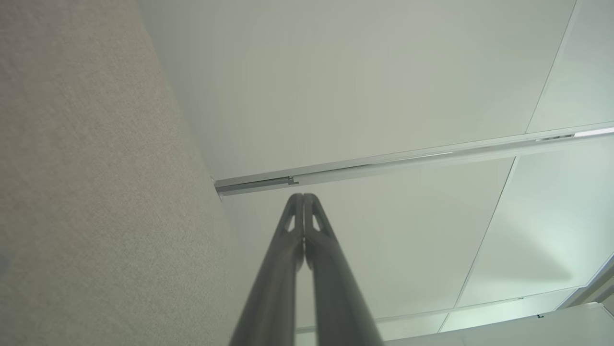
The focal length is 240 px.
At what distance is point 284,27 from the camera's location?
1.692 ft

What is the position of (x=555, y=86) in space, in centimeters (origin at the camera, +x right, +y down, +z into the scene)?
(74.0, -29.5, 66.1)

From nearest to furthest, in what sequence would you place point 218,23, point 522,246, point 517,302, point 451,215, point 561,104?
point 218,23 → point 561,104 → point 451,215 → point 522,246 → point 517,302

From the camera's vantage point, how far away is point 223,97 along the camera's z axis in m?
0.585

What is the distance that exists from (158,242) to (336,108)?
0.539 metres

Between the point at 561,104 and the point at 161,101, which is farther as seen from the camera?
the point at 561,104

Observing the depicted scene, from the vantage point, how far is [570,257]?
1.147 metres

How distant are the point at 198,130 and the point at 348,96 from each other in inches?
16.15

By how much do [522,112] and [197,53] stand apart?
36.77 inches

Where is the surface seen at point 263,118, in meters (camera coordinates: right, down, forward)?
(-0.118, -0.179, 0.631)

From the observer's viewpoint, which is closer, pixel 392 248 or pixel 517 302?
pixel 392 248

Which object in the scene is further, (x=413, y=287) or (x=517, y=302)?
(x=517, y=302)

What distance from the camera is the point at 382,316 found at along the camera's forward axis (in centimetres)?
127.7

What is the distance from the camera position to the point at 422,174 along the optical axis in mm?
804

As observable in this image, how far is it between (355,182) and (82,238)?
720 mm

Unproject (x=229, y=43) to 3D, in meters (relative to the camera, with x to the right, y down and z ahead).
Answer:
(-0.174, -0.318, 0.520)

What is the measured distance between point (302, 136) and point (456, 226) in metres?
0.754

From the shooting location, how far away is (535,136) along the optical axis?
2.424 ft

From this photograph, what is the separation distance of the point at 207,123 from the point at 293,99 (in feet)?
0.769

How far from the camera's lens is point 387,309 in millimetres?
1253

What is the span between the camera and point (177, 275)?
256 mm

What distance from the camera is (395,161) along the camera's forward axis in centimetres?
77.0

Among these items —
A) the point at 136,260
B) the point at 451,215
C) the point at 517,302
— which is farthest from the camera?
the point at 517,302
